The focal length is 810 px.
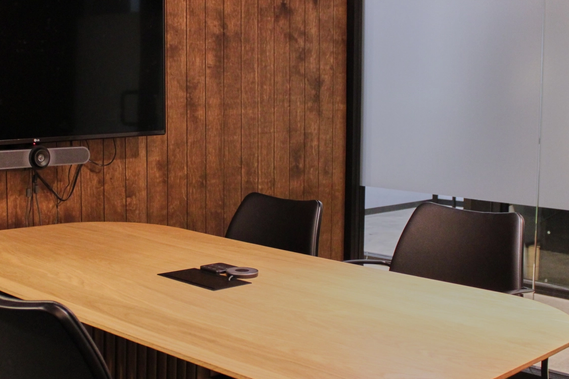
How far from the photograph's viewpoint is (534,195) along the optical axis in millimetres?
4128

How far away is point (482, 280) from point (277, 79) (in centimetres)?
181

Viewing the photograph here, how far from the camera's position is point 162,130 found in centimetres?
385

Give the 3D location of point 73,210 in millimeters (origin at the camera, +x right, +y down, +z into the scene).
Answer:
(-968, 99, 3672)

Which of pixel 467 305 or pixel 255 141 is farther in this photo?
pixel 255 141

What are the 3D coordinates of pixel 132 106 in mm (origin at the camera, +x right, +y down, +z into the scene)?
(-705, -385, 3712)

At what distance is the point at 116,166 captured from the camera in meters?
3.81

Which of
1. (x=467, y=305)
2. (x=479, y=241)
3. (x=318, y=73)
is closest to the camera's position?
(x=467, y=305)

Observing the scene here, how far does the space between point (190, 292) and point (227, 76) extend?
199 centimetres

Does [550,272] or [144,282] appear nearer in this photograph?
[144,282]

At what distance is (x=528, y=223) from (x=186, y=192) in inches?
67.6

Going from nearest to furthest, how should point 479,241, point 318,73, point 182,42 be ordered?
1. point 479,241
2. point 182,42
3. point 318,73

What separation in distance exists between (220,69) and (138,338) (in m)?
2.40

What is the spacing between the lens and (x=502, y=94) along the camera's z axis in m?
4.22

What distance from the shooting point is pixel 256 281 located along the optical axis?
2.65 m

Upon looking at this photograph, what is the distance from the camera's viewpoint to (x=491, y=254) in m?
3.20

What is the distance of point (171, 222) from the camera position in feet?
13.4

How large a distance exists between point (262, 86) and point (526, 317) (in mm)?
2413

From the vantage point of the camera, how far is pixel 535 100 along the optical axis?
13.4 feet

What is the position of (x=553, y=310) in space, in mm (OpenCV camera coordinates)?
(780, 351, 2458)

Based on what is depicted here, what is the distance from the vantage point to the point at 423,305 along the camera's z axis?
243 cm

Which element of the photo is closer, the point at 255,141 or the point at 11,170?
the point at 11,170

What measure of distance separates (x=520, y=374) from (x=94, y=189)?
2323mm
